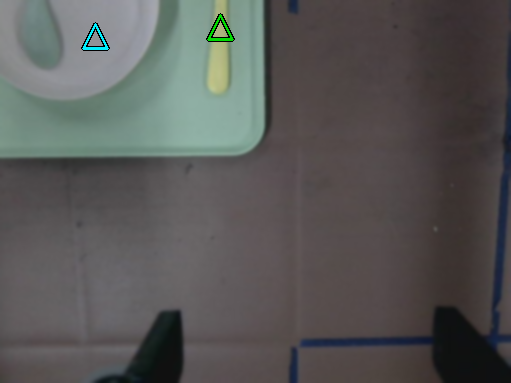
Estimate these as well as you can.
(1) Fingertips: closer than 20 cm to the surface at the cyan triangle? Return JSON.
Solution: {"estimate": false}
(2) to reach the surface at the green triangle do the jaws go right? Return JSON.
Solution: {"estimate": false}
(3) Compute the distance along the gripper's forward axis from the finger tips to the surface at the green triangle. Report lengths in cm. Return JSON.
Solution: {"estimate_cm": 28.7}
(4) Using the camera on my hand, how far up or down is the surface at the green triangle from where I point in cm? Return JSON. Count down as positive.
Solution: {"down_cm": -18.1}
